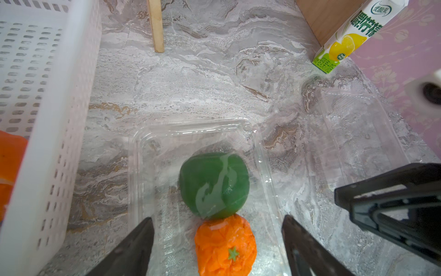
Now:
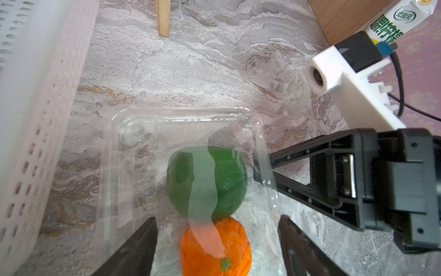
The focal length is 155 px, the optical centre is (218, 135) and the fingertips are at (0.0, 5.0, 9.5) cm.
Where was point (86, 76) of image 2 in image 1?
[95, 95]
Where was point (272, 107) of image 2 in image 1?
[263, 107]
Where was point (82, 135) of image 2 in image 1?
[95, 146]
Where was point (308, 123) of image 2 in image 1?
[299, 118]
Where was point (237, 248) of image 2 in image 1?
[242, 239]
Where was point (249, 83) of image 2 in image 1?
[240, 86]
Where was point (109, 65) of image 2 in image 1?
[113, 84]
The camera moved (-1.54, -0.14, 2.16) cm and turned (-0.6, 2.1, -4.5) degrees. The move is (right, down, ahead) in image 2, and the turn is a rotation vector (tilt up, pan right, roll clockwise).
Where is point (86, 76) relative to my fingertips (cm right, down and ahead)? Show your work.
Match in image 1: (95, 95)
Lens distortion: small
Corrected for the turn = (95, 95) rotated by (0.6, -2.1, 4.5) degrees = (89, 82)
Parallax in y = 82 - 76 = 6 px, too small to triangulate
Estimated depth: about 17.6 cm
Right of the camera: about -15.1 cm
Down from the camera: about -6.3 cm
Offset = (right, down, depth) - fingertips = (-15.1, -6.3, 17.6) - (0.0, 5.0, 9.5) = (-15.1, -11.3, 8.1) cm
Would closing now pinch that exact spot? no
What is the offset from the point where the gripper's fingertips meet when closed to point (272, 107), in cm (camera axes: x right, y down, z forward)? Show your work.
Match in image 1: (263, 107)
Lens distortion: small
Corrected for the turn = (263, 107) rotated by (0.6, -2.1, 4.5) degrees = (259, 109)
Parallax in x = 259 - 272 = -13 px
Pixels from centre = 259 - 218 = 41 px
Depth = (focal length * move right - pixels from centre * move ahead) / parallax = (155 * (-1.54) - 41 * 2.16) / (-13) = (-238.7 - 88.56) / (-13) = -327.26 / (-13) = 25.2 cm
Right of the camera: about 8.7 cm
Down from the camera: about -4.2 cm
Offset = (right, down, depth) - fingertips = (8.7, -4.2, 25.2) - (0.0, 5.0, 9.5) = (8.7, -9.2, 15.7) cm
Would closing now pinch that exact spot? no
